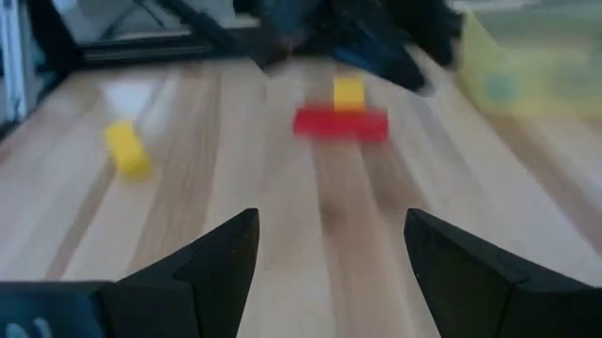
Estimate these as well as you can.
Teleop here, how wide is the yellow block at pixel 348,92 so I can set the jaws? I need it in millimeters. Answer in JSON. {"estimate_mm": 31}
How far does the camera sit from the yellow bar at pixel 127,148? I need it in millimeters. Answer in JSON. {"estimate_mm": 278}
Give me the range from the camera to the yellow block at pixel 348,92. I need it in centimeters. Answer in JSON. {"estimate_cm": 30.7}
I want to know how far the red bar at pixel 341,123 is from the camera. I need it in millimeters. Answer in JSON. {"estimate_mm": 292}
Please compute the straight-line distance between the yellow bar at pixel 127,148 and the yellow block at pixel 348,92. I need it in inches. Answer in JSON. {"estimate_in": 8.5}
